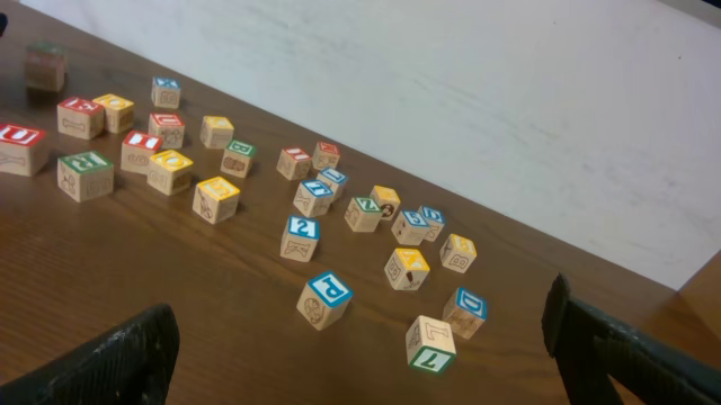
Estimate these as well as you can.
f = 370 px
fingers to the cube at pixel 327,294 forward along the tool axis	16.2 centimeters.
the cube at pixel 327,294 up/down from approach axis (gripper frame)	Down: 11.7 centimeters.
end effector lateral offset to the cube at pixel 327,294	Left: 2.5 centimeters.
